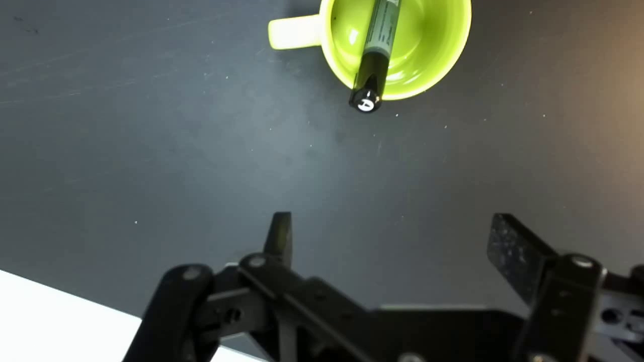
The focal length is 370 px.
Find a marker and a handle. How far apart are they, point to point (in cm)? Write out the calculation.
Marker: pixel (365, 99), depth ~ 20.7 cm
Handle: pixel (294, 31), depth ~ 22.8 cm
Gap across the image ~ 6.3 cm
Depth gap = 22.8 - 20.7 = 2.1 cm
Straight-line distance = sqrt(gap across the image**2 + depth gap**2) = sqrt(6.3**2 + 2.1**2) = 6.6 cm
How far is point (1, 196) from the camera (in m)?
0.373
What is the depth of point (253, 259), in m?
0.115
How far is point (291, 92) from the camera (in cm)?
32.4
